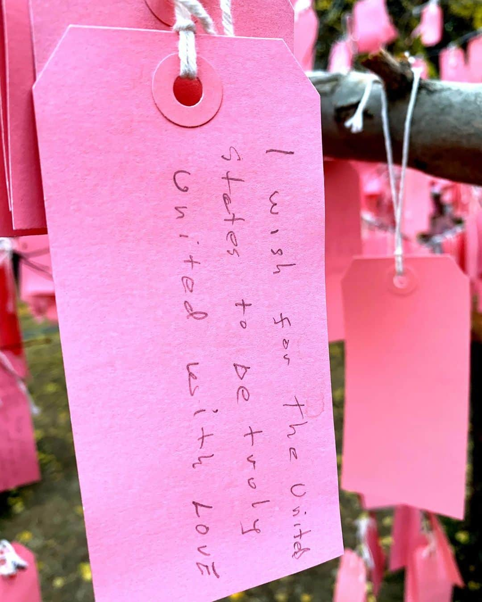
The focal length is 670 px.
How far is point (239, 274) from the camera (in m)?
0.225
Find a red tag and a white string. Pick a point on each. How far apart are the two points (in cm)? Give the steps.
Red tag: at (407, 382), depth ≈ 32.9 cm
White string: at (405, 159), depth ≈ 31.3 cm
Difference across the image ≈ 10.6 cm
Depth difference = 32.9 - 31.3 = 1.6 cm
Distance = √(difference across the image² + depth difference²) = √(10.6² + 1.6²) = 10.7 cm
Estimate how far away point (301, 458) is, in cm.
23.7
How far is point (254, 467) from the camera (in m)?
0.232
